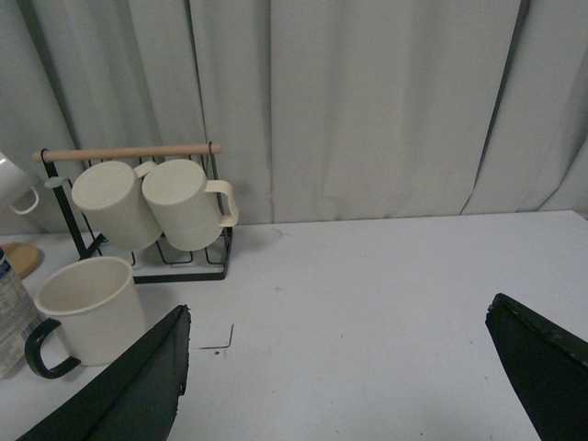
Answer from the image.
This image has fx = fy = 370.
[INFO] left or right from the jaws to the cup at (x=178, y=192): left
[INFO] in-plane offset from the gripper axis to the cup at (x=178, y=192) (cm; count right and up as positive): -14.4, -11.0
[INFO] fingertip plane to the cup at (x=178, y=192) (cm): 31.1
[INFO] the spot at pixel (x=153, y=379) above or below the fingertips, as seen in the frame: below
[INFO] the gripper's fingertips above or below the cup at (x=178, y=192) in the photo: below
